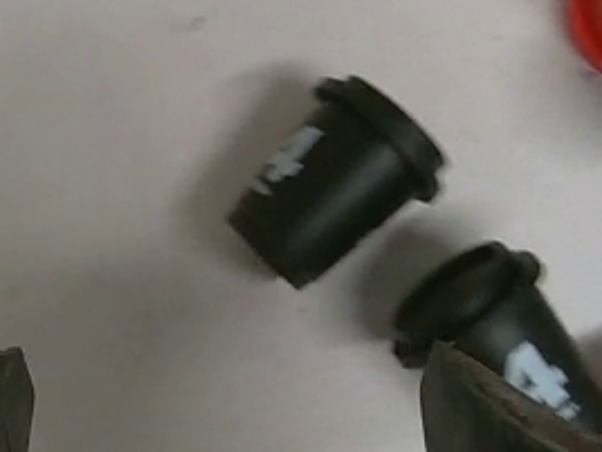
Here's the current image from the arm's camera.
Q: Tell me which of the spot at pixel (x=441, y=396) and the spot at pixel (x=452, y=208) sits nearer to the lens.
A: The spot at pixel (x=441, y=396).
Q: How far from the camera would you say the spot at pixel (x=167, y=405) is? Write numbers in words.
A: Eight inches.
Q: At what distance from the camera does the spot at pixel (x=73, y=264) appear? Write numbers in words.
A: Eight inches.
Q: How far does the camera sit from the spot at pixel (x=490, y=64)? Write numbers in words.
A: Nine inches.
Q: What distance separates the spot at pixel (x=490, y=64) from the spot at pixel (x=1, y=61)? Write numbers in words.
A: Five inches.
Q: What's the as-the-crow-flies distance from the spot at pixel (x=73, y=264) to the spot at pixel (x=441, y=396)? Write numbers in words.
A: Four inches.
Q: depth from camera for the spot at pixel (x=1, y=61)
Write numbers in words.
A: Eight inches.
